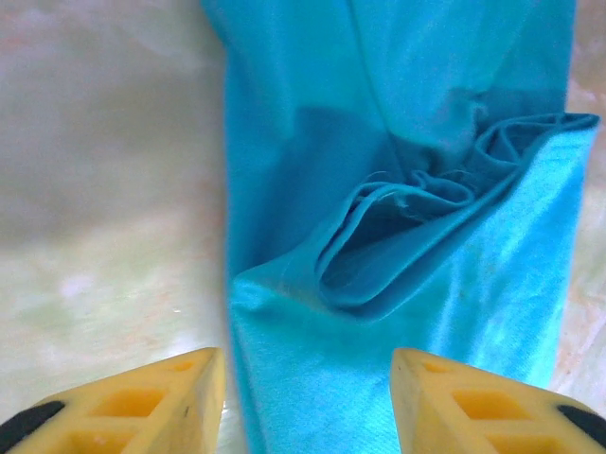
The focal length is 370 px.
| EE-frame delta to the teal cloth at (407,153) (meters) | right: 0.045, up: 0.019 and forward: 0.097 |
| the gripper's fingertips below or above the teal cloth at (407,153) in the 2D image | below |
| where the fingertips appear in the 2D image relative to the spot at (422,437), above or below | above |
